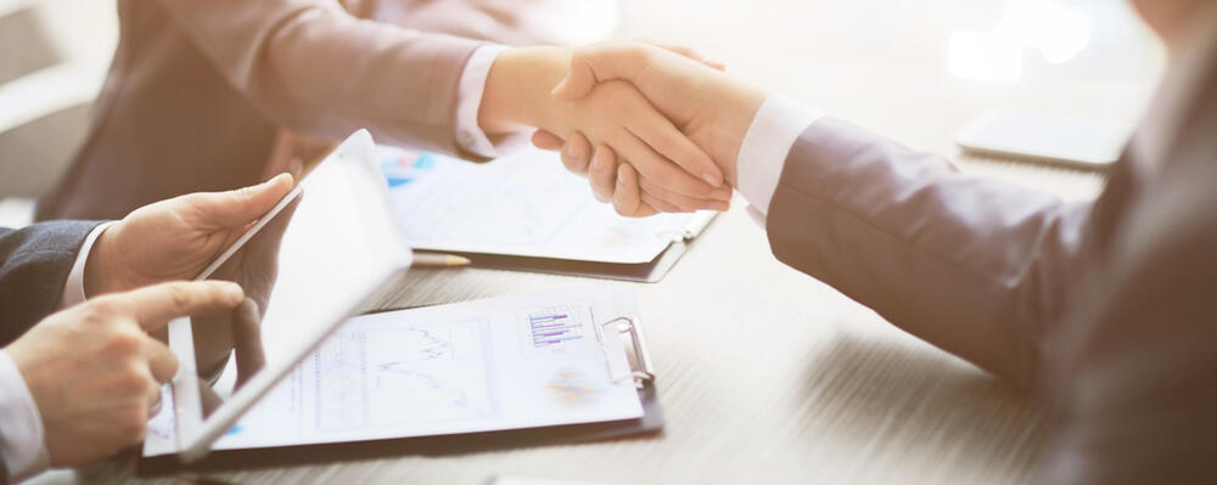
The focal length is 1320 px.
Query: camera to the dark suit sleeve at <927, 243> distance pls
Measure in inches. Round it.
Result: 30 in.
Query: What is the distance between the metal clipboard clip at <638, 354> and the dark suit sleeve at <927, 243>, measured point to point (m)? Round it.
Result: 0.18 m.
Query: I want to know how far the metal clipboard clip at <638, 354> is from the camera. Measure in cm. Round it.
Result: 80 cm.
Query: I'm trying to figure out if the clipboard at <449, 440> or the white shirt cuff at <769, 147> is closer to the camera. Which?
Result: The clipboard.
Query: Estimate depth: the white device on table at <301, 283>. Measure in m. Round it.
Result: 0.75 m.
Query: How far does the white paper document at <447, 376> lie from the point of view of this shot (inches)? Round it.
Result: 31 in.
